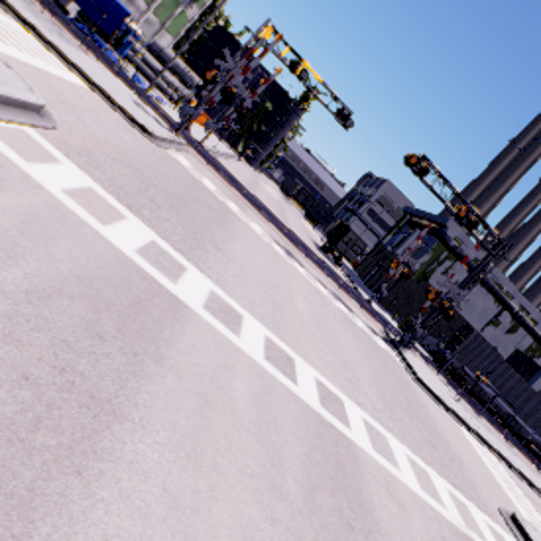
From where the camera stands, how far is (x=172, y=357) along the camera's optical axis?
8.37 meters

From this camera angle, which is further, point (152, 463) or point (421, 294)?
point (421, 294)

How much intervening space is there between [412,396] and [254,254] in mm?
7909

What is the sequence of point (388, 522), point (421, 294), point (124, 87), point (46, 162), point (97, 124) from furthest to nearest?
point (421, 294) > point (124, 87) > point (97, 124) > point (46, 162) > point (388, 522)

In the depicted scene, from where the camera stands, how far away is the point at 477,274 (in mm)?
37171

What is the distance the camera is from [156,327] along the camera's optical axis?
8910mm

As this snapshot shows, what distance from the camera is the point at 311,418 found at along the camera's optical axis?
10.6 meters

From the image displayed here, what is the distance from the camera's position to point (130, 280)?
9.89 metres

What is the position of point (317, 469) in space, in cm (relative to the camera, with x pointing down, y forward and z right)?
(283, 864, 67)

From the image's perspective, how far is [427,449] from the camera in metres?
16.4

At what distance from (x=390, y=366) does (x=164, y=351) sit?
753 inches

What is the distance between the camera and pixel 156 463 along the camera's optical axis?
5.77 m

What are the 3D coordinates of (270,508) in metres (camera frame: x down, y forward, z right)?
(2.55, 6.54, 0.01)

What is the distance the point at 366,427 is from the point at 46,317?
8086 mm

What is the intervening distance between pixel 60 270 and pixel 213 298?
15.8 ft

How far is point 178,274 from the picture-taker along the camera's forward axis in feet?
40.3

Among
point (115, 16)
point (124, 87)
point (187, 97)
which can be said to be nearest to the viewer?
point (124, 87)

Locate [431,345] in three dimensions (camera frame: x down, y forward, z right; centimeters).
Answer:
(729, 5871, 1563)

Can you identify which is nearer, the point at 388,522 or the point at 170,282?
the point at 388,522

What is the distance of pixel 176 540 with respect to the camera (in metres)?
4.92

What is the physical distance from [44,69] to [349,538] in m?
18.1

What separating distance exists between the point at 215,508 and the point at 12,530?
7.12ft

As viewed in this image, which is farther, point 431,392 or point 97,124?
point 431,392
